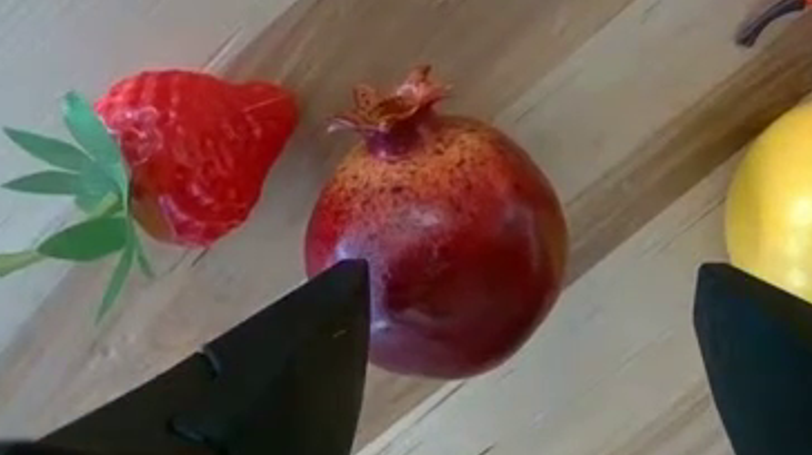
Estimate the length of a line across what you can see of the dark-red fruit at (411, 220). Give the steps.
Physical size ~ 4.4 cm
Edge pixels: (346, 155), (527, 336)
Apparent size = sqrt((527 - 346)**2 + (336 - 155)**2) = 256 px
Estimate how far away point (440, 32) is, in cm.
14.3
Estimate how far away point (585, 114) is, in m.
0.154
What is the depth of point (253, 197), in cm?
12.7
